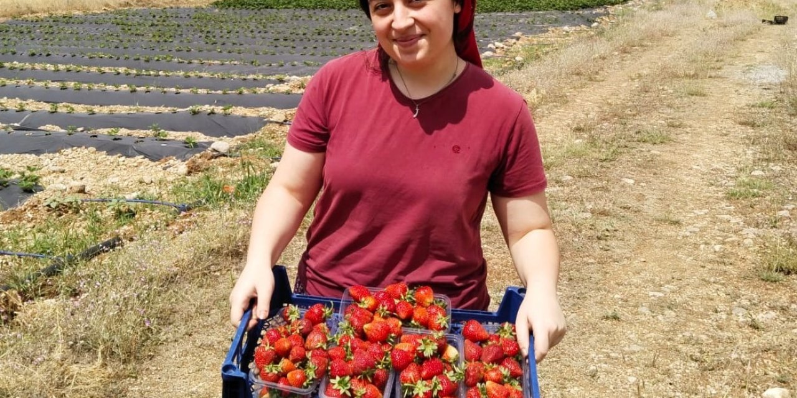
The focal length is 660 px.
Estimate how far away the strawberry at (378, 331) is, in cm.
154.0
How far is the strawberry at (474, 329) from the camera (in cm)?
159.2
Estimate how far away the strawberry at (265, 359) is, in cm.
144.8
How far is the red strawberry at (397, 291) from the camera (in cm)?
169.1
